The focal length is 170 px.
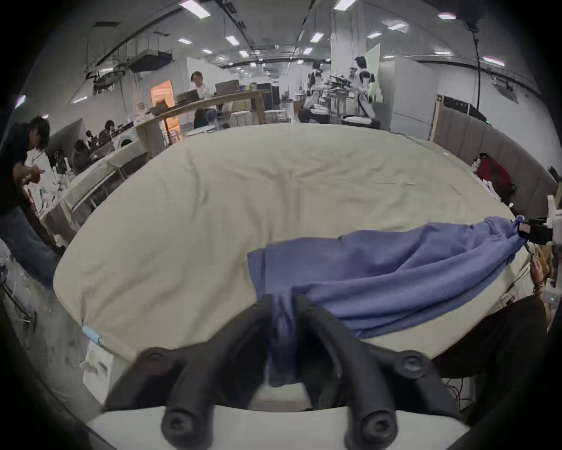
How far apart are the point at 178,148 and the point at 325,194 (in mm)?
840

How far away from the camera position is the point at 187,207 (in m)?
0.303

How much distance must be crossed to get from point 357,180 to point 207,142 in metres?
0.723

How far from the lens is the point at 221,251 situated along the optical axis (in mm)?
220

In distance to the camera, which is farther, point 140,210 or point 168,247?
point 140,210

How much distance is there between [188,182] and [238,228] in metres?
0.252

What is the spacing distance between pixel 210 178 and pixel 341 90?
3.640 m

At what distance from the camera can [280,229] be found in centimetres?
24.6

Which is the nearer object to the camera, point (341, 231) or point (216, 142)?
point (341, 231)

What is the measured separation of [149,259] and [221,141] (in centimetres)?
66.4

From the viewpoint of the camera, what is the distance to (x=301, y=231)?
24.1 cm

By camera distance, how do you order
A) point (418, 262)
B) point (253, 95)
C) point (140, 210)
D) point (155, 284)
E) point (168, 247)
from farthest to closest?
point (253, 95) → point (140, 210) → point (168, 247) → point (155, 284) → point (418, 262)

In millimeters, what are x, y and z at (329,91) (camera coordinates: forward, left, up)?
(2675, -1018, 2828)

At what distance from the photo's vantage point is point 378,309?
4.68 inches

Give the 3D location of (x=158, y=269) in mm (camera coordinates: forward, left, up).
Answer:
(196, 180, -65)

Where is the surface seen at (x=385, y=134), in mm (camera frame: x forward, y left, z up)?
(827, -666, 585)

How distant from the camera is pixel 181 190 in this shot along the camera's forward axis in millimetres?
359

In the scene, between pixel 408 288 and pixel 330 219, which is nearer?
pixel 408 288

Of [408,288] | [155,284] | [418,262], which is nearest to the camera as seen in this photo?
[408,288]

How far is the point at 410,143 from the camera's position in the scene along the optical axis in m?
0.704

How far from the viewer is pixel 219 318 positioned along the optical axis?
0.503 ft

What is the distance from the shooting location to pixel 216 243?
23.1 centimetres

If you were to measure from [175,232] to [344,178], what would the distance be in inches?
14.34
